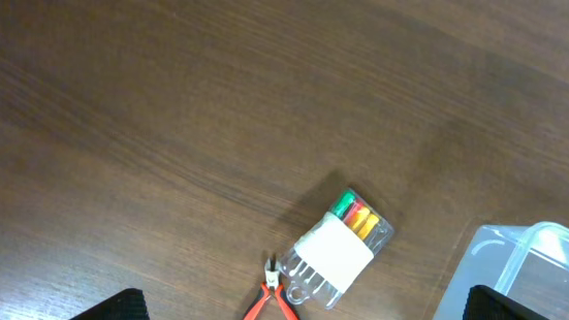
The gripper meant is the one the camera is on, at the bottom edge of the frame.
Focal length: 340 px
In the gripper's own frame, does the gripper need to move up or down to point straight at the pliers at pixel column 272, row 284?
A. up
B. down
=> B.
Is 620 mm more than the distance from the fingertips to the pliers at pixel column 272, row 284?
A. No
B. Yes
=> B.
